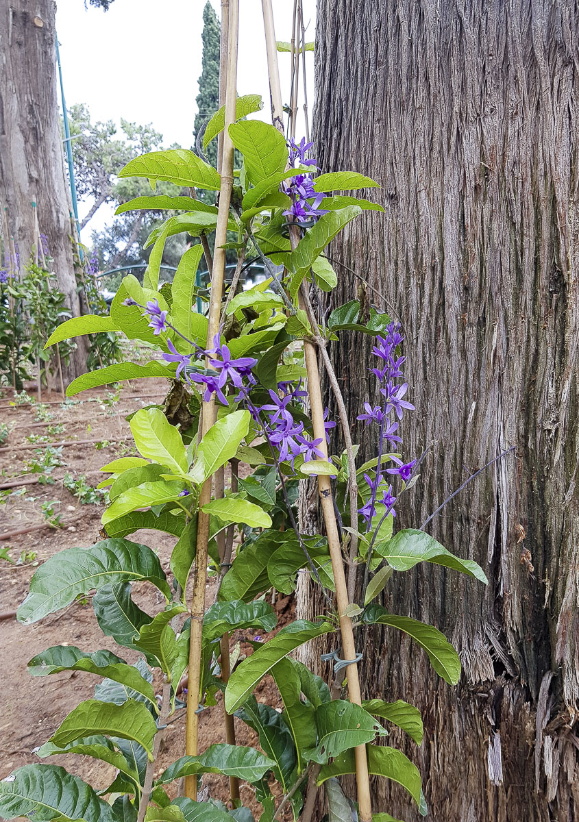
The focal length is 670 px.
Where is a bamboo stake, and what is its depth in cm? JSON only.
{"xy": [325, 483], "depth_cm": 81.0}
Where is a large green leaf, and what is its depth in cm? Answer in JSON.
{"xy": [89, 575], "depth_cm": 76.9}
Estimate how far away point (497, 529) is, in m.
0.97
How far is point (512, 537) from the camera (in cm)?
96.4
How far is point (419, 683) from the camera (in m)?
1.03
